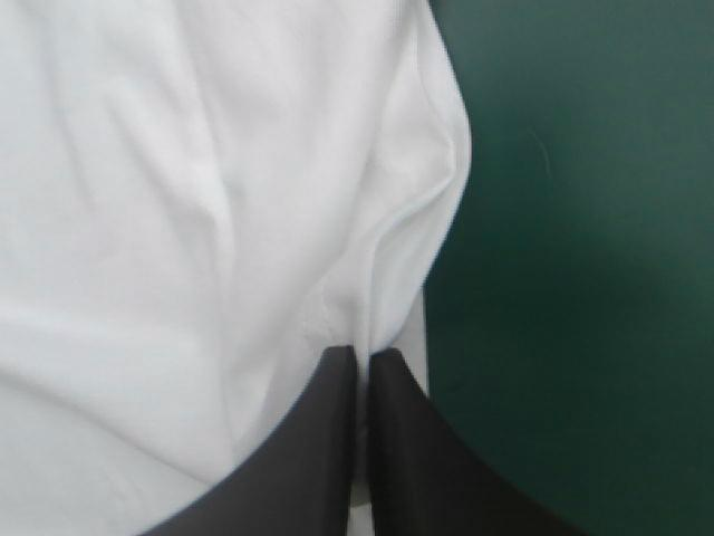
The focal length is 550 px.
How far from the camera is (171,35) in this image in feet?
0.532

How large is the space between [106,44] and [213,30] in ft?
0.119

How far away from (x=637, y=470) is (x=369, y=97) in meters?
0.129

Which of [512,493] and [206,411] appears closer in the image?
[512,493]

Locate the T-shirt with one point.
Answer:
(169,223)

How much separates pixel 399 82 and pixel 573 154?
0.049 m

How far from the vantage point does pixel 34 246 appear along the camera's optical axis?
0.194m

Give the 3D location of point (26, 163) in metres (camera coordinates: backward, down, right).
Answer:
(-0.187, -0.026, -0.111)

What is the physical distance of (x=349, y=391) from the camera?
0.098m

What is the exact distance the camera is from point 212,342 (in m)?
0.179

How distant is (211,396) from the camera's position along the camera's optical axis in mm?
180

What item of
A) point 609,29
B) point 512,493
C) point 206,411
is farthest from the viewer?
point 206,411

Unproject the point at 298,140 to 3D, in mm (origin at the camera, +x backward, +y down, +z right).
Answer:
(-157, -29, -16)

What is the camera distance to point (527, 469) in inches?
6.60

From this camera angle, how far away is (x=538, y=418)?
0.533 feet

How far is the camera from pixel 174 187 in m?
0.171

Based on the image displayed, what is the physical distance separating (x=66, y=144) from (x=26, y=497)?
0.147m

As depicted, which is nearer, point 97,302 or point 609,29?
point 609,29
